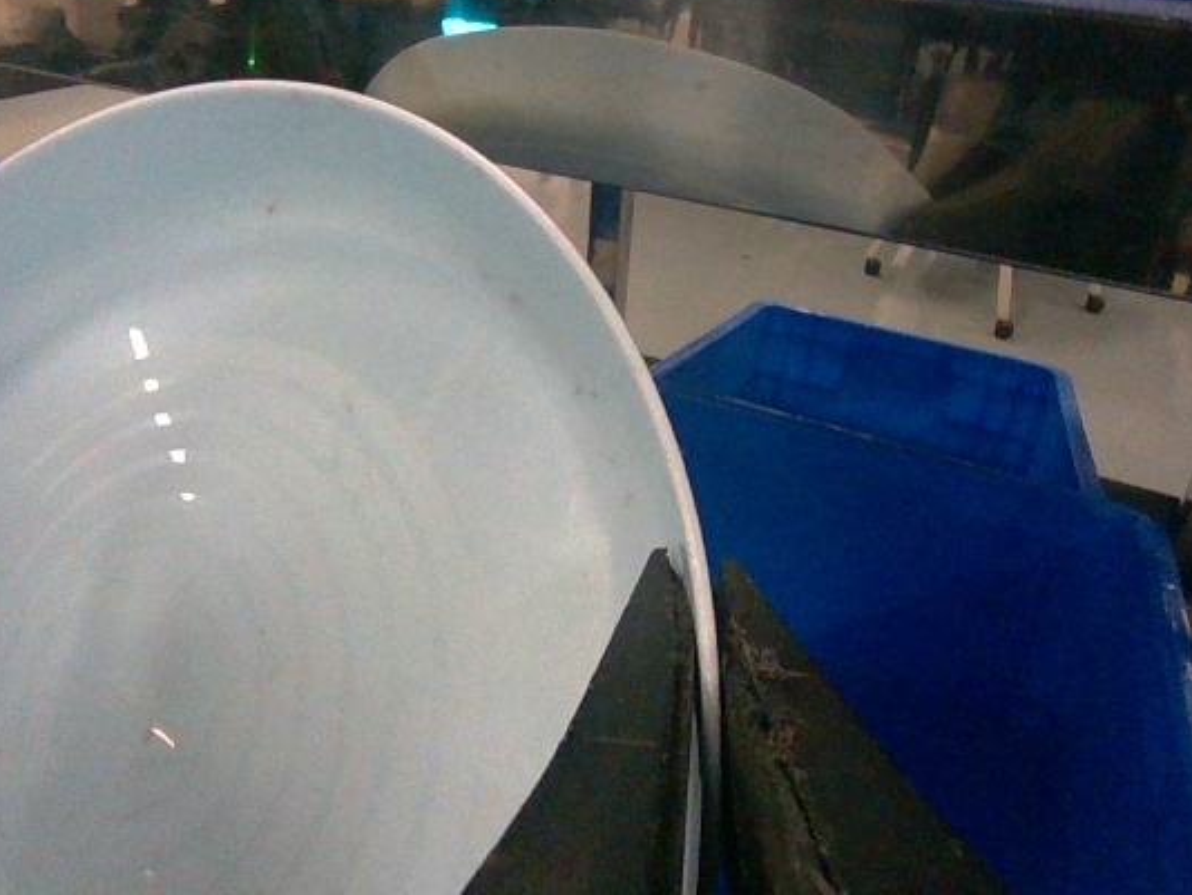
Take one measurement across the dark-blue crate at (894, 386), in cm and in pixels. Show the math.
Real span: about 32.6 cm
Endpoints: (702, 338), (1083, 434)
Apparent span = sqrt((1083 - 702)^2 + (434 - 338)^2) = 393 px
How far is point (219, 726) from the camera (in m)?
0.127
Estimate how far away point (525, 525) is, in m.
0.117
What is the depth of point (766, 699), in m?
0.075
